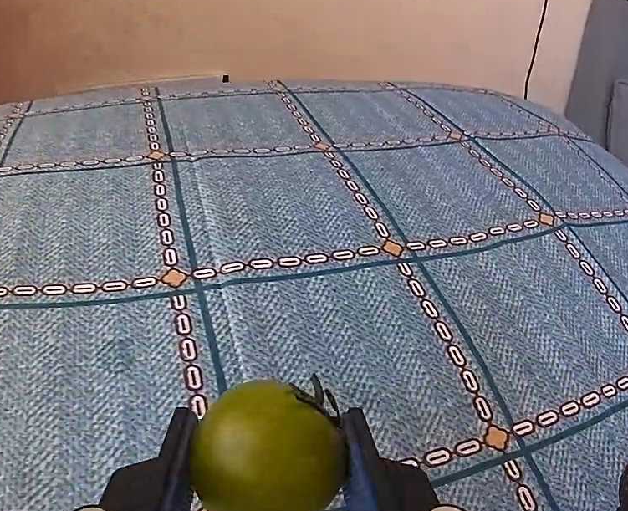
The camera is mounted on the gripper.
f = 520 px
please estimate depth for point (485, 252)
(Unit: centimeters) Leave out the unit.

31.2

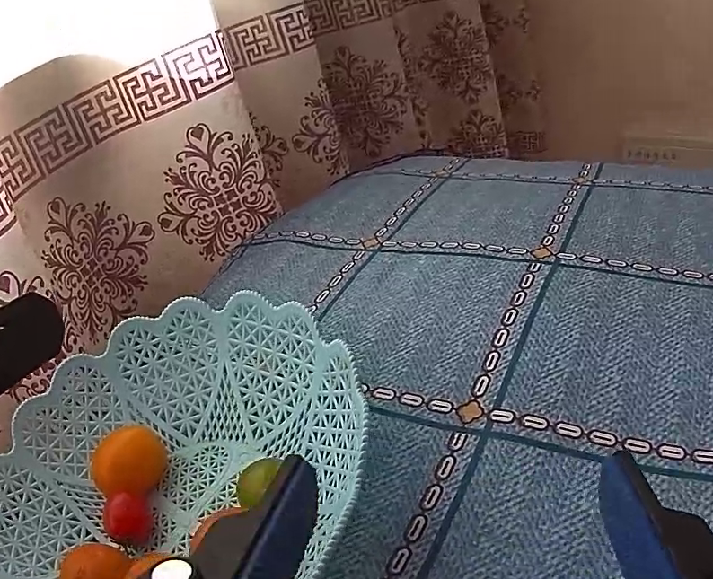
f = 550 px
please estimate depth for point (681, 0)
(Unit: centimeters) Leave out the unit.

83.9

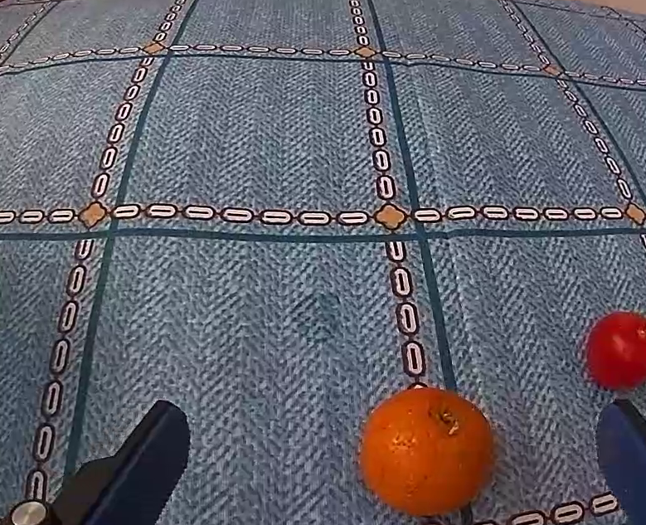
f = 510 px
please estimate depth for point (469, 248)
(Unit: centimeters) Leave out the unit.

20.4

